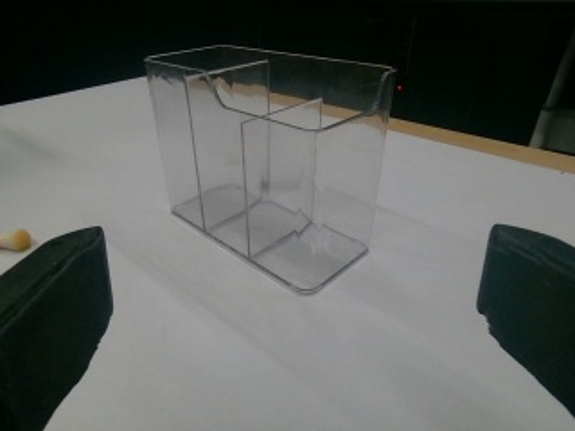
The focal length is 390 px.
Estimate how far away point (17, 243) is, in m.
0.232
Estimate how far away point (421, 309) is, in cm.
18.7
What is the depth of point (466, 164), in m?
0.328
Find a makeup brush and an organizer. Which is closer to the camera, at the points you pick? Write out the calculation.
Makeup brush: at (13, 241), depth: about 23.2 cm
Organizer: at (265, 146), depth: about 17.3 cm
Depths: 17.3 < 23.2
Closer: organizer
